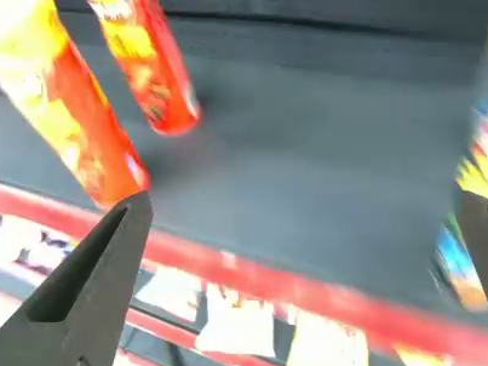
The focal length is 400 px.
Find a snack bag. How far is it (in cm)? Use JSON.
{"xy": [132, 18], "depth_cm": 37.8}
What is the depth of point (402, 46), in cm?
50.1
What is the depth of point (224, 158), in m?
0.462
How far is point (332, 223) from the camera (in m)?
0.392
